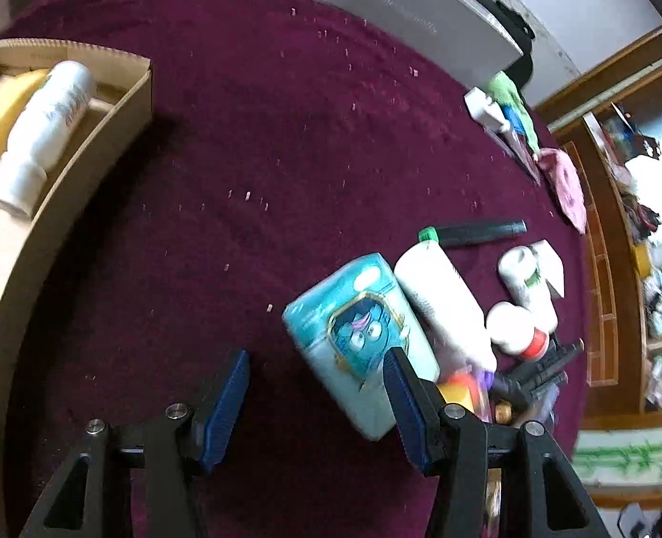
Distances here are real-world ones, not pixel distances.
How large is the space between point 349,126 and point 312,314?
0.436 feet

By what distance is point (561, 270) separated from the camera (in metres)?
0.240

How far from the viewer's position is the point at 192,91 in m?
0.138

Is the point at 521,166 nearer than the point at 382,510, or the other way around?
the point at 382,510

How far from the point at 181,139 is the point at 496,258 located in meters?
0.241

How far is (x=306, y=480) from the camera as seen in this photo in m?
0.114

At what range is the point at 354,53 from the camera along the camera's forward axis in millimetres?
213

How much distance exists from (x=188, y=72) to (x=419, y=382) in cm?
21.1

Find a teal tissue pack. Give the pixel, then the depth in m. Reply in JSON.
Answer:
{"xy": [360, 335], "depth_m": 0.122}

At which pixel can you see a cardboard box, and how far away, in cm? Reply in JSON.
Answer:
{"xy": [90, 150], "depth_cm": 8.0}

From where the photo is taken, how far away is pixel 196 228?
0.403ft

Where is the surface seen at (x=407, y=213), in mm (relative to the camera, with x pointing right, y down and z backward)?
(49, -36, -181)

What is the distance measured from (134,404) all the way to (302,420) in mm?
77

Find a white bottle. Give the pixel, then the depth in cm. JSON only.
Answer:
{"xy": [446, 307], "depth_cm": 14.5}

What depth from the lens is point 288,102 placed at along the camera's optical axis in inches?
6.48

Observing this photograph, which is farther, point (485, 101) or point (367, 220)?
point (485, 101)

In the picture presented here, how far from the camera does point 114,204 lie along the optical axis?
0.107 m

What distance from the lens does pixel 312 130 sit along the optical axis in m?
0.166

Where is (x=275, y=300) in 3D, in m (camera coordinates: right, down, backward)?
(-0.025, 0.014, -0.131)

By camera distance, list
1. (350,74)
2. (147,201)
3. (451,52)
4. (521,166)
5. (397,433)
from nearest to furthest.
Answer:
(147,201) → (397,433) → (350,74) → (451,52) → (521,166)
